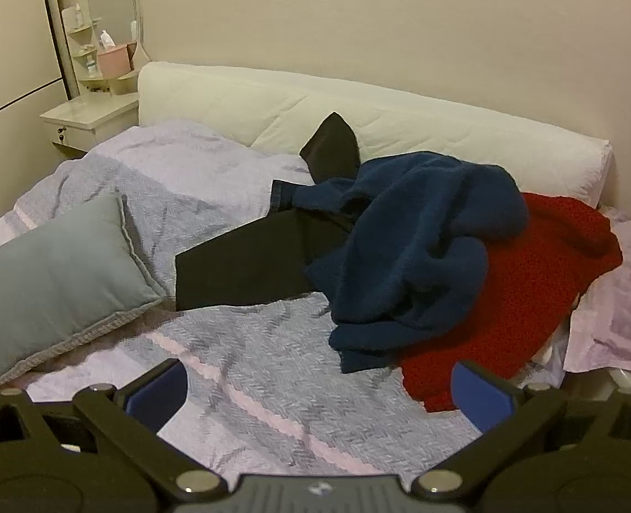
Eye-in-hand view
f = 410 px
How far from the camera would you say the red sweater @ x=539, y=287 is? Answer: I'd estimate 58.2 cm.
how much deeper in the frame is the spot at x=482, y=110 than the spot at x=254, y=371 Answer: Close to 20.4 cm.
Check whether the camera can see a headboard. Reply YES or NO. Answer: YES
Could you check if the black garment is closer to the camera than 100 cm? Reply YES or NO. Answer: YES
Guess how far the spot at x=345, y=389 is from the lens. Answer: It's roughly 58.5 cm from the lens.
